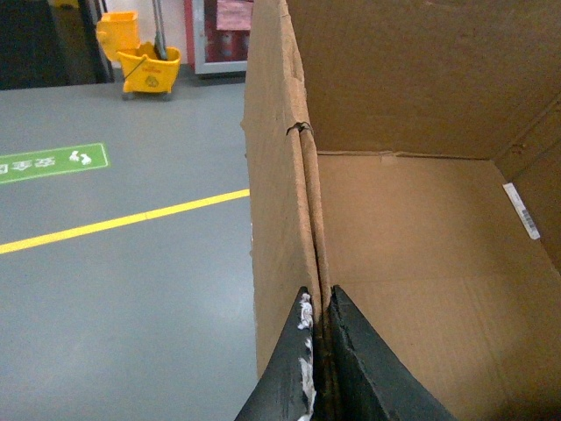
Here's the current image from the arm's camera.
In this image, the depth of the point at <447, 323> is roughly 295 mm.
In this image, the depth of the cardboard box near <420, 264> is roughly 322 mm.
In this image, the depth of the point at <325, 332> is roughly 88 mm.
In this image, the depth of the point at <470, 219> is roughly 362 mm.
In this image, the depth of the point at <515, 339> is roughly 302 mm.
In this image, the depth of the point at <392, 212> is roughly 344 mm.
